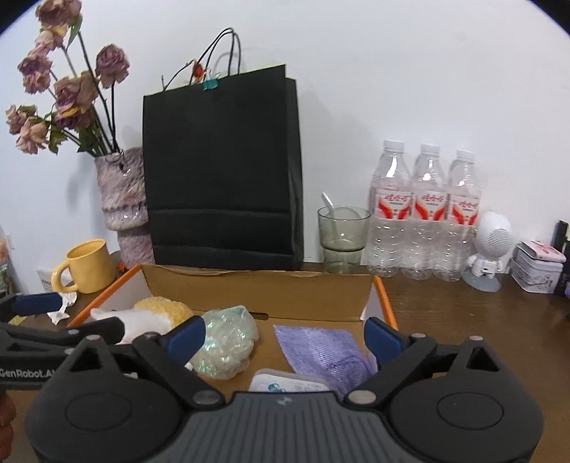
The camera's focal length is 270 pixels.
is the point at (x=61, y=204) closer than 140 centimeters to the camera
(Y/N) Y
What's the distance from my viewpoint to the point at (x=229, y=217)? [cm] Approx. 38.0 centimeters
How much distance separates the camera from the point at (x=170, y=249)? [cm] Approx. 42.6 centimeters
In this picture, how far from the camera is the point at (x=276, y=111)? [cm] Approx. 29.8 centimeters
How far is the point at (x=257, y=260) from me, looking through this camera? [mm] Approx. 396 millimeters
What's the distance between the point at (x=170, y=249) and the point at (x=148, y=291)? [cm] Approx. 9.4 centimeters
